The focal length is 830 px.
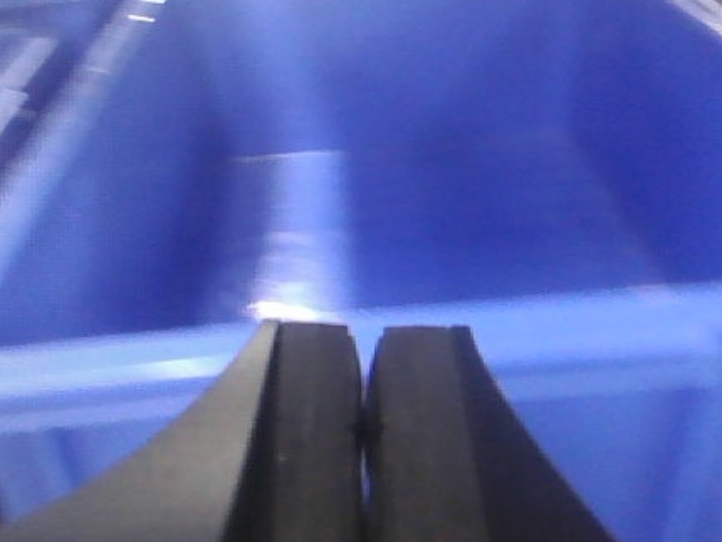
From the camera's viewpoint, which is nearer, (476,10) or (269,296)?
(269,296)

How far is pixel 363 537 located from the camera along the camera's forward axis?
8.4cm

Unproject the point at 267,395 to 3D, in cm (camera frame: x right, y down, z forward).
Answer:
(-1.1, 1.5, 10.2)

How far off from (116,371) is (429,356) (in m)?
0.15

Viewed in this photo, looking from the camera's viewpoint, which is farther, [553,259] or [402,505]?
[553,259]

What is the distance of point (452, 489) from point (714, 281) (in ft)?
1.34

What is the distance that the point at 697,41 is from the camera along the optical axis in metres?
0.45

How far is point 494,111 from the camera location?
68.2cm

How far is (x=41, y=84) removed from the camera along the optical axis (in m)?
0.47

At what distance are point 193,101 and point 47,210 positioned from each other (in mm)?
307

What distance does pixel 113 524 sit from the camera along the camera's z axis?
7.2 cm

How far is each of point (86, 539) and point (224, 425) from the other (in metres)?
0.02

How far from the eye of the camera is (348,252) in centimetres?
57.1

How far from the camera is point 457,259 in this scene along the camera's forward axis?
1.827ft

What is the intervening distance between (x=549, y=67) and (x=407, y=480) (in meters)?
0.62

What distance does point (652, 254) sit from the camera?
533mm

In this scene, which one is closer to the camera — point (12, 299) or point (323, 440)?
point (323, 440)

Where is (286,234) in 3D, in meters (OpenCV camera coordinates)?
(-0.054, -0.026, 0.595)

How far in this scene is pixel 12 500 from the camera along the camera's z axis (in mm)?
273

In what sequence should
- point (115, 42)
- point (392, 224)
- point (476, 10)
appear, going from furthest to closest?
point (476, 10) > point (392, 224) > point (115, 42)

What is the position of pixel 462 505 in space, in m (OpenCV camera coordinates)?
(0.010, 0.023, 0.084)

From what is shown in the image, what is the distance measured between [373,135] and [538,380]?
1.545ft

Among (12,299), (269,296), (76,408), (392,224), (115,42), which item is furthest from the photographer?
(392,224)
